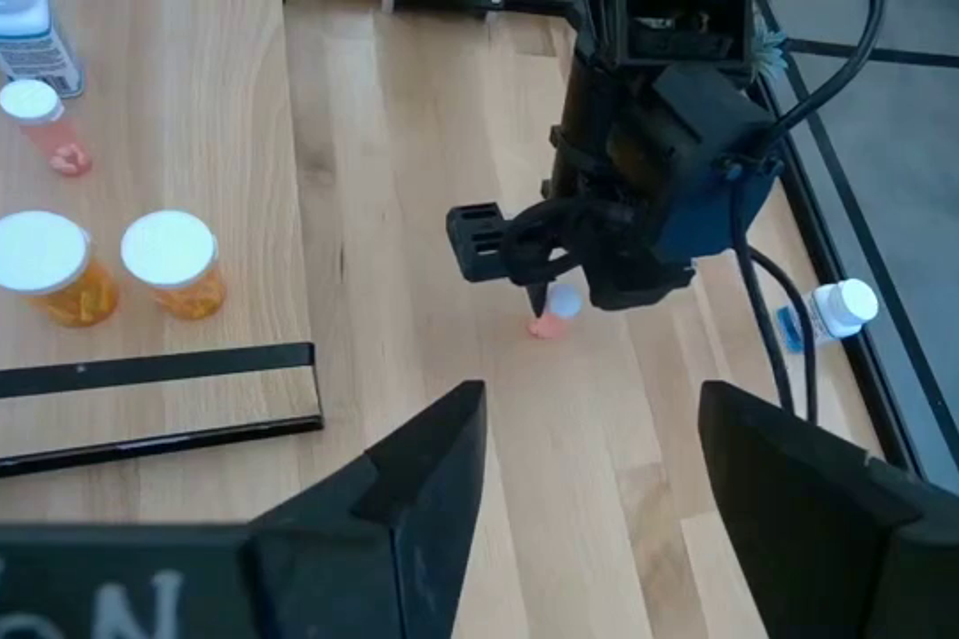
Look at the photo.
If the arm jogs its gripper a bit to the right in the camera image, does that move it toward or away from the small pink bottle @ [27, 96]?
Away from
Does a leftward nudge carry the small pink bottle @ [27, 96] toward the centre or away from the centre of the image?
Away from the centre
